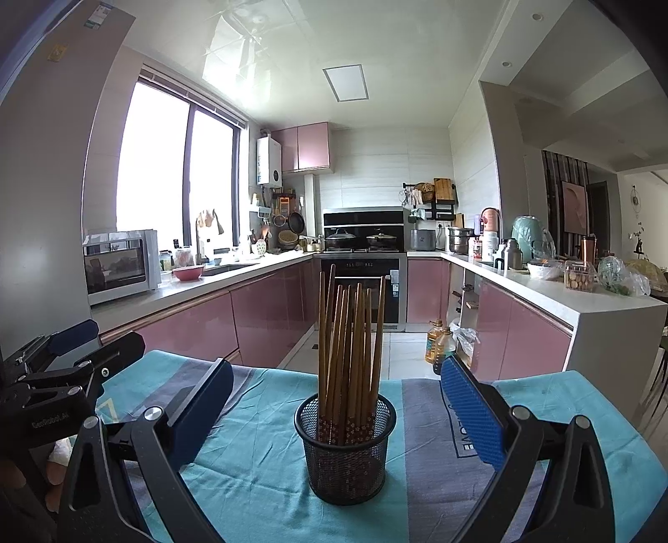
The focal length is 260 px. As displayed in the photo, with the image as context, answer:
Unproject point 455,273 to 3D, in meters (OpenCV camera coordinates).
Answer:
(0.974, -0.124, 1.925)

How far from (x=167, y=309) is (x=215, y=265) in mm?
1054

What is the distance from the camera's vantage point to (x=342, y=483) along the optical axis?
0.181 metres

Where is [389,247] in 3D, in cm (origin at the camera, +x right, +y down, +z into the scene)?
(54.7, -42.5, 256.4)

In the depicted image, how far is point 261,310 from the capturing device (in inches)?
60.11

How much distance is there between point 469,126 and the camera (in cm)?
175.1

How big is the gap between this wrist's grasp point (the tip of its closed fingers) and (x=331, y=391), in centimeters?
12.8

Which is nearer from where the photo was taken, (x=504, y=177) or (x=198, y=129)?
(x=504, y=177)

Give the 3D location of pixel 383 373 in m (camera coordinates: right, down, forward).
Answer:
(0.345, 0.617, 1.784)

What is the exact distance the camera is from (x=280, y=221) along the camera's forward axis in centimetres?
286.5

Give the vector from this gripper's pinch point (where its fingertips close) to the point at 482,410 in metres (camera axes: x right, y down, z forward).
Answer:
(0.051, 0.006, -0.057)

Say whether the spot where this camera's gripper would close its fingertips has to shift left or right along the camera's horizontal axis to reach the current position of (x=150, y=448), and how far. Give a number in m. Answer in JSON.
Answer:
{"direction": "left", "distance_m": 0.052}

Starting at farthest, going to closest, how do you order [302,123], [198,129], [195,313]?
[302,123] → [198,129] → [195,313]

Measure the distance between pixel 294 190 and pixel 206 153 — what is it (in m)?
1.308

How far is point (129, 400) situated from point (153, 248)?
0.757 meters

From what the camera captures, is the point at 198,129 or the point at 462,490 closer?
the point at 462,490

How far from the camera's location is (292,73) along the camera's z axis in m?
1.463

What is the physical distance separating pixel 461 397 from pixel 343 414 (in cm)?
16.6

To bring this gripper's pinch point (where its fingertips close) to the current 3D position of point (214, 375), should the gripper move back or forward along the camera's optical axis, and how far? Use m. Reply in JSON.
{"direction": "back", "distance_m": 0.038}

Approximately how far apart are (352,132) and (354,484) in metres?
3.289

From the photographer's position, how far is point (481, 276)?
1292 millimetres

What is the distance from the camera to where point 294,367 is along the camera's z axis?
1887 mm

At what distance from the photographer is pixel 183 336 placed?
84.2cm

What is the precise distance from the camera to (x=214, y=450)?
0.819 feet

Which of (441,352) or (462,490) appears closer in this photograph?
(462,490)

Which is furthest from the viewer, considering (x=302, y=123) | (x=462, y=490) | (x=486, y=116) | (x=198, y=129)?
(x=302, y=123)

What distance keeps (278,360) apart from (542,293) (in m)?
1.632
